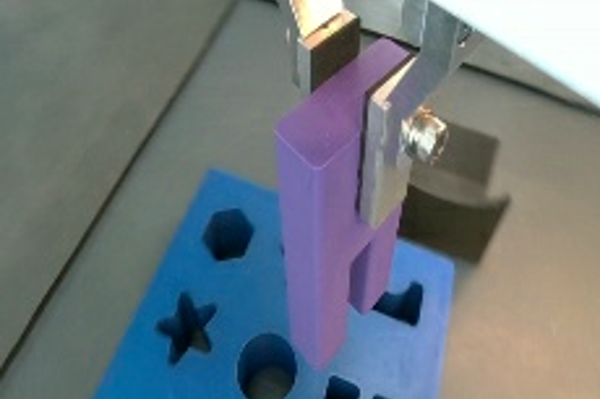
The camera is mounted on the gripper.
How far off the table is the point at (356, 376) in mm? 49
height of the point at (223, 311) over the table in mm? 49
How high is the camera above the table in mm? 330
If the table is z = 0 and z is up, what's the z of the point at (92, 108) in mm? 55
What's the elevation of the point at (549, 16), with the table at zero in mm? 294
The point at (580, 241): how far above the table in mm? 0
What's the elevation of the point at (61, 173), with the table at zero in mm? 44
